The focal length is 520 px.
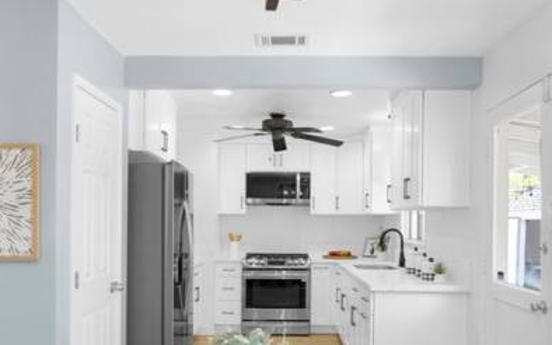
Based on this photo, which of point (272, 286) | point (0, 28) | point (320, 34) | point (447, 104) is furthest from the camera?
point (272, 286)

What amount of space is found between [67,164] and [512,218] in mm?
2538

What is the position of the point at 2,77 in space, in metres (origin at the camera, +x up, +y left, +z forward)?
(0.45, 1.35, 2.65)

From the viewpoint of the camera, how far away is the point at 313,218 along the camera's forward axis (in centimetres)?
686

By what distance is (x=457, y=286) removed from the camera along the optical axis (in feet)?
11.7

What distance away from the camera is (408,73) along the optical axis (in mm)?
3595

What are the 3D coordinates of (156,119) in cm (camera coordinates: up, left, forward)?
(41, 97, 430)

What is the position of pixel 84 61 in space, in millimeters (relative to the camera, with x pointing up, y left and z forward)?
(603, 1062, 2994)

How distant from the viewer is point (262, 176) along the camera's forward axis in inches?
255

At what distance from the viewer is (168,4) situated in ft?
9.24

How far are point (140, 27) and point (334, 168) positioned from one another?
385cm

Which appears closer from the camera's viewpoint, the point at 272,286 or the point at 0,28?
the point at 0,28

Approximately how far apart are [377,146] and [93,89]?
144 inches

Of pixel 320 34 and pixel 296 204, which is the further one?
pixel 296 204

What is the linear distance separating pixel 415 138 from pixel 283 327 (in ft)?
9.83

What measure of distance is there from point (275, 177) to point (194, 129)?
116cm

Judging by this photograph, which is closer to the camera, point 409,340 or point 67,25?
point 67,25

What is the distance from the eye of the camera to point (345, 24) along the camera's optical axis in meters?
3.05

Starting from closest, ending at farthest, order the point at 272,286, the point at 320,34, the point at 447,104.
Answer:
1. the point at 320,34
2. the point at 447,104
3. the point at 272,286

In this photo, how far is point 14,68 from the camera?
2.66 metres

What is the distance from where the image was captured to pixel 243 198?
21.3 feet

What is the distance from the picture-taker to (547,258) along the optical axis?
2507mm

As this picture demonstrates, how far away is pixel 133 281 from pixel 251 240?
3.20 m
